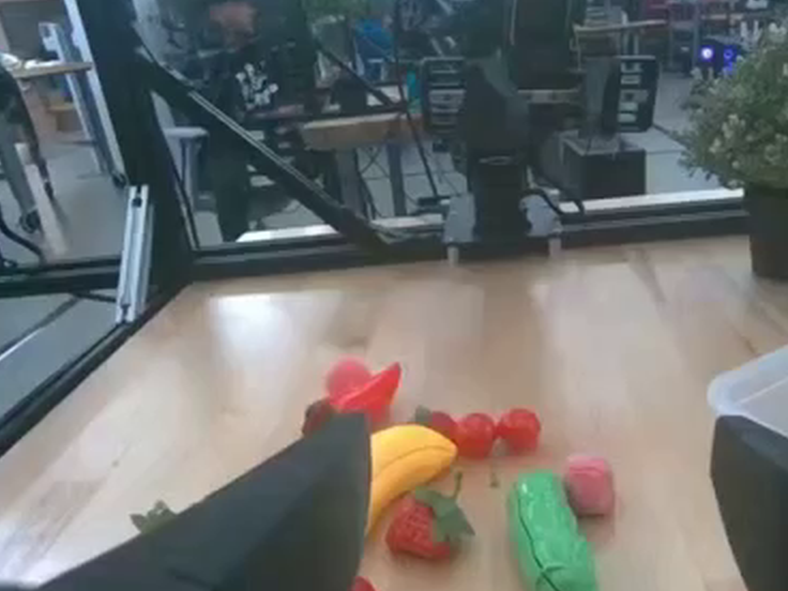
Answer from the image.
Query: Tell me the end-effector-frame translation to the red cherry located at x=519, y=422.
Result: Right 11mm; down 133mm; forward 272mm.
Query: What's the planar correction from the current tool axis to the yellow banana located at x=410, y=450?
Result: Left 50mm; down 134mm.
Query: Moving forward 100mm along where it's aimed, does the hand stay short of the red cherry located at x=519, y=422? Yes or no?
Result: Yes.
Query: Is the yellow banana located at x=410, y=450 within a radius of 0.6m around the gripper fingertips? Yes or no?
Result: Yes.
